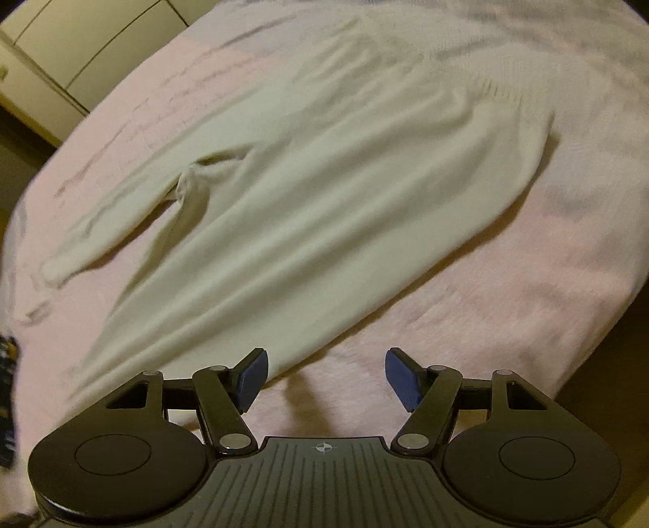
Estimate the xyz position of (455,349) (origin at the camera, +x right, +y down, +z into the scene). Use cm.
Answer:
(8.0, 4.4, 16.3)

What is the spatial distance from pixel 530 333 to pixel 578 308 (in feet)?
0.128

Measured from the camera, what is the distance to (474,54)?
0.237m

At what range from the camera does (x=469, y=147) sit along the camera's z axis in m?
0.202

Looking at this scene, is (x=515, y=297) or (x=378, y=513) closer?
(x=378, y=513)

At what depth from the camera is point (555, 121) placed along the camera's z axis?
7.02 inches

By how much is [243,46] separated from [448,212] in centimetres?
52.7

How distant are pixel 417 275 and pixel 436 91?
0.187 metres

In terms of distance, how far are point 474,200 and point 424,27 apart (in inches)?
11.51

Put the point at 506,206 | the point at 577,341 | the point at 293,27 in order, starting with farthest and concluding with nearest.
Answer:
the point at 293,27 → the point at 506,206 → the point at 577,341

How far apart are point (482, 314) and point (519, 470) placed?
139 millimetres

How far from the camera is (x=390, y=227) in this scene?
205 mm

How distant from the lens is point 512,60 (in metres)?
0.217

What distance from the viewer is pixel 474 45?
24.3 centimetres

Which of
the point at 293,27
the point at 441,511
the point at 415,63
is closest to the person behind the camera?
the point at 441,511

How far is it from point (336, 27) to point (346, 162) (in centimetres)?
31.8

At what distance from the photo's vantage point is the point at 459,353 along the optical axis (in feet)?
0.529

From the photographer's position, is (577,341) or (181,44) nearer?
(577,341)

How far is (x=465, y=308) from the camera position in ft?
0.559

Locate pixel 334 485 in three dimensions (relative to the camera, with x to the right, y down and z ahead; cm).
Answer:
(0.3, 3.7, 4.5)

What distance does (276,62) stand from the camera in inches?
14.61

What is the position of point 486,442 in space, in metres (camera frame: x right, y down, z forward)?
(0.035, 0.036, 0.051)

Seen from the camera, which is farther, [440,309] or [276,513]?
[440,309]
